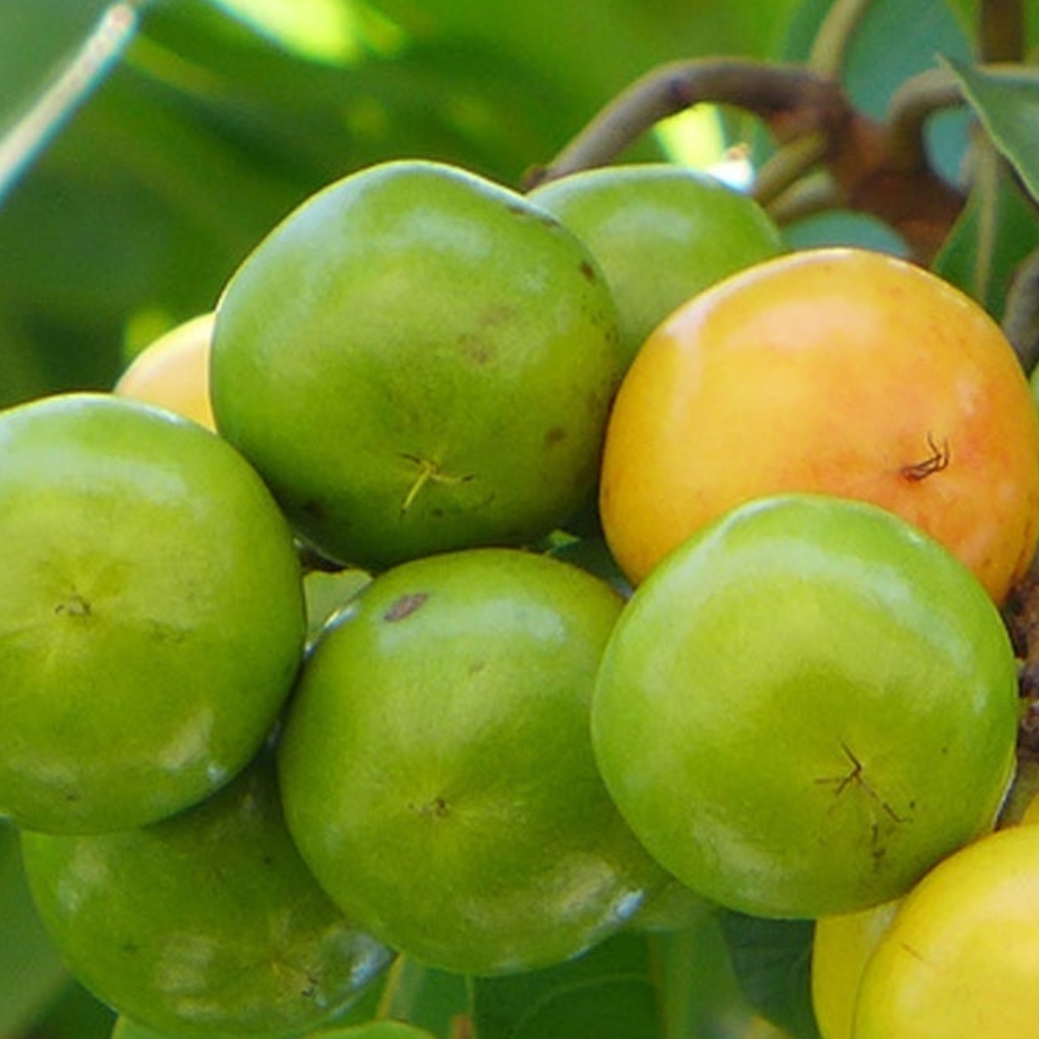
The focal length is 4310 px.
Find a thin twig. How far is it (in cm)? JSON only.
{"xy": [690, 92], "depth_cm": 34.4}
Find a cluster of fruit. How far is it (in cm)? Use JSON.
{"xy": [653, 664], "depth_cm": 27.0}
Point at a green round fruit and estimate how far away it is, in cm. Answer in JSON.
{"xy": [84, 615], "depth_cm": 27.8}
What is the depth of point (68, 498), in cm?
28.1
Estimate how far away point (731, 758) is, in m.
0.267
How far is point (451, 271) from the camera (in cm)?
29.4
